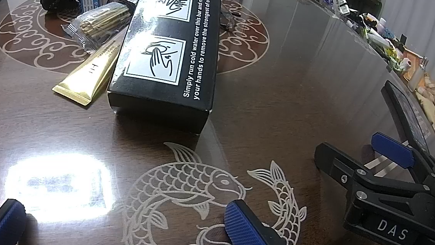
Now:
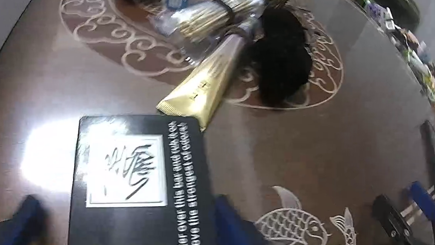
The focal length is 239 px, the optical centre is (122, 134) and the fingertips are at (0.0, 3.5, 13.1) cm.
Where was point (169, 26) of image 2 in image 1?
[74, 28]
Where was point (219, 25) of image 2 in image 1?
[121, 21]
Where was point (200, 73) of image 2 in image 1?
[93, 59]
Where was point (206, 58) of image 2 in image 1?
[101, 47]
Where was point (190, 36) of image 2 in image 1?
[90, 32]
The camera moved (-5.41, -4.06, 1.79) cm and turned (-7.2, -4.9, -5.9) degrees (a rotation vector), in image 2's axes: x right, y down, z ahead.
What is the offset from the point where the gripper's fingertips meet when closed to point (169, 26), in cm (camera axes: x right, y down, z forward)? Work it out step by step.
Same point in image 1: (74, 28)
Lens distortion: too large to triangulate
Depth by eye ~ 17.5 cm
Right of the camera ~ 3.7 cm
Down from the camera ~ -8.7 cm
Offset = (right, down, depth) - fingertips = (3.7, -8.7, 17.5) - (0.0, 3.5, 13.1) = (3.7, -12.2, 4.4) cm
Is that point where the fingertips would close? no
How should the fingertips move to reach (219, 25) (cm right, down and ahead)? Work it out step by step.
Same point in image 1: (121, 21)
Lens distortion: too large to triangulate
Depth by eye ~ 17.4 cm
Right of the camera ~ 8.1 cm
Down from the camera ~ -9.1 cm
Offset = (right, down, depth) - fingertips = (8.1, -9.1, 17.4) - (0.0, 3.5, 13.1) = (8.1, -12.6, 4.3) cm
Is that point where the fingertips would close? no
